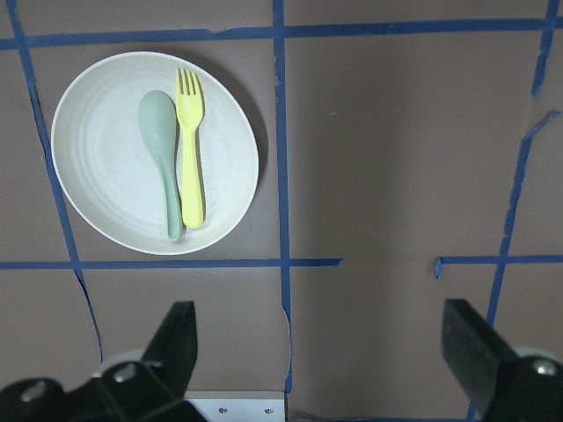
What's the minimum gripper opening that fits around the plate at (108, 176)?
I'd estimate 20 centimetres.
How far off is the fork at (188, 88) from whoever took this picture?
38 centimetres.
